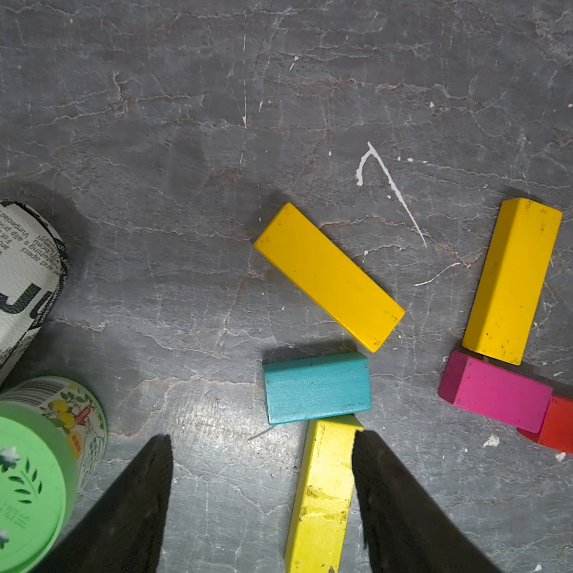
Query: How long is the short teal wooden block please? Tell me briefly.
Result: Around 6.1 centimeters, longest side.
Query: The slanted yellow wooden bar at (330,275) length? Tell me briefly.
Result: 9.1 centimeters.
Query: Report the depth value at the lime-yellow wooden bar at (323,495). Tell me briefly.
Result: Estimated at 18.6 centimeters.
